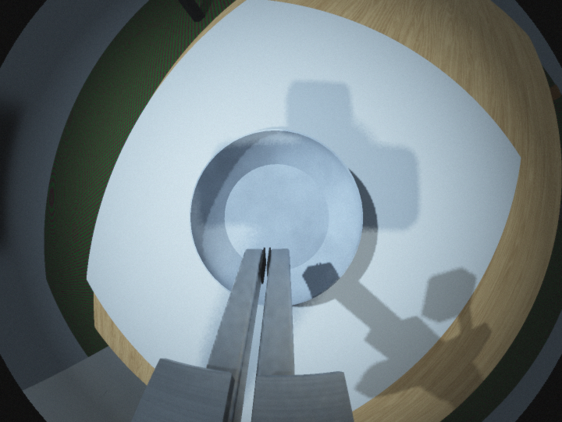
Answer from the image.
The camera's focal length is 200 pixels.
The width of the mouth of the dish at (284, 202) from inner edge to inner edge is 4.6 inches.
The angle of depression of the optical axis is 80°.
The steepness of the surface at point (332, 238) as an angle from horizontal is 38°.
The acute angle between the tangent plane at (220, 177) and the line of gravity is 46°.
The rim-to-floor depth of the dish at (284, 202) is 0.8 inches.
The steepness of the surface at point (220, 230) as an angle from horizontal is 38°.
